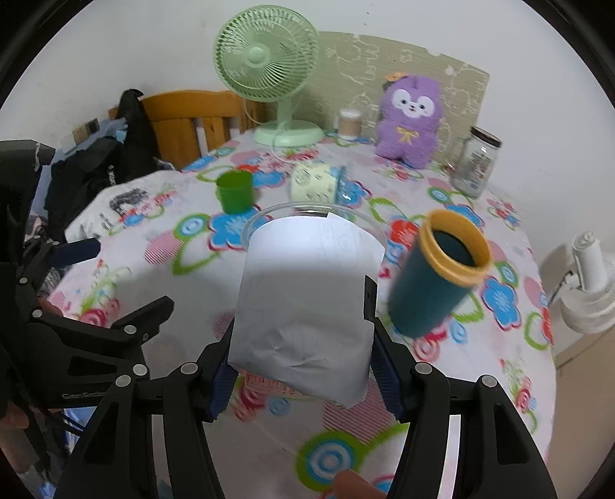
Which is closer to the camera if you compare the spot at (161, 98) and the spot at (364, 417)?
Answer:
Of the spot at (161, 98) and the spot at (364, 417), the lower depth value goes to the spot at (364, 417).
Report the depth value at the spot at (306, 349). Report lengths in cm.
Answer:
The spot at (306, 349) appears at a camera distance of 7.8 centimetres.
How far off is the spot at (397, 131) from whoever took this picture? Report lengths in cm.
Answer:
Measured from the camera, the spot at (397, 131) is 41.2 centimetres away.
